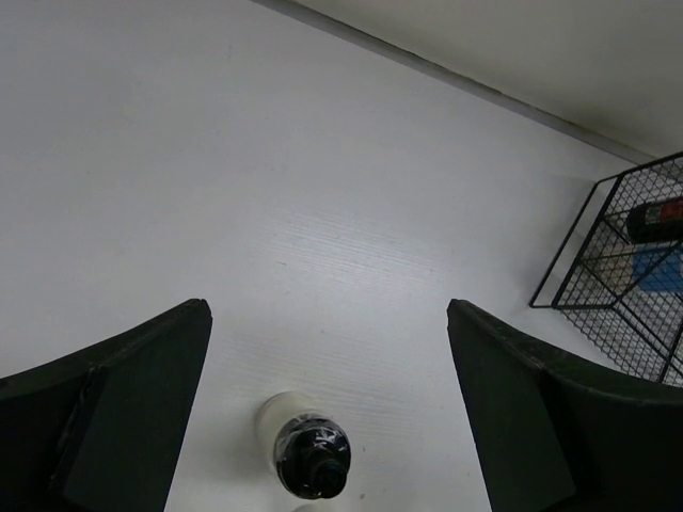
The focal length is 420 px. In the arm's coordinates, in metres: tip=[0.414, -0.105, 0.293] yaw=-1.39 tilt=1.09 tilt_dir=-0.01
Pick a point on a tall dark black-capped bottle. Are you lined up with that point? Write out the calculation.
Tall dark black-capped bottle: pixel (306, 448)
Where the gripper would land, going straight down: (243, 324)
Offset right in the picture ≈ 0.033 m
Offset up in the picture ≈ -0.090 m
Picture right, in the arm's axes = (cos(yaw), sin(yaw)) = (cos(-1.39), sin(-1.39)) = (0.180, -0.984)
Picture up, in the arm's axes = (-sin(yaw), cos(yaw)) = (0.984, 0.180)
Move = offset right * picture right + offset up * picture up = 0.033 * (0.180, -0.984) + (-0.090) * (0.984, 0.180) = (-0.083, -0.049) m
Target = tip + move = (0.414, -0.105) + (-0.083, -0.049) = (0.331, -0.154) m
Length of the move = sqrt((-0.083)^2 + (-0.049)^2) = 0.096 m
Lined up (within 0.02 m)? 0.096 >= 0.02, so no
